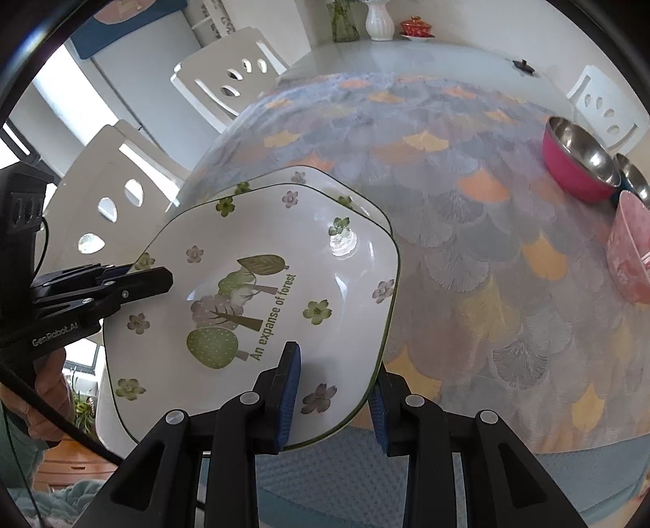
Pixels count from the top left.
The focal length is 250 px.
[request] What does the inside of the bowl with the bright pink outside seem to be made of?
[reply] Shiny metal, probably stainless steel.
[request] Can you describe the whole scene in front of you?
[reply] You are looking over a dining table covered with a patterned cloth in greys, purples and yellows, with pale cut-out chairs around it. Two white plates with green rims and a tree design are stacked near your gripper, and several bowls sit along the right side. Another black gripper, with a person's hand behind it, is at the left edge of the plates.
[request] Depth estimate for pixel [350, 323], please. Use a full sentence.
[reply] Looking through the camera, pixel [350, 323] is about 12.8 centimetres away.
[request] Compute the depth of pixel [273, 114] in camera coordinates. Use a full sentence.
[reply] Pixel [273, 114] is at a depth of 33.8 centimetres.
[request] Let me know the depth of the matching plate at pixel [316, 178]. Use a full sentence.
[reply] The z-distance from the camera to the matching plate at pixel [316, 178] is 18.5 centimetres.
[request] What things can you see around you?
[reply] You can see plates, bowls, a table with a patterned cloth, chairs, a white vase, a small red lidded pot, black grippers and part of a person's hand.
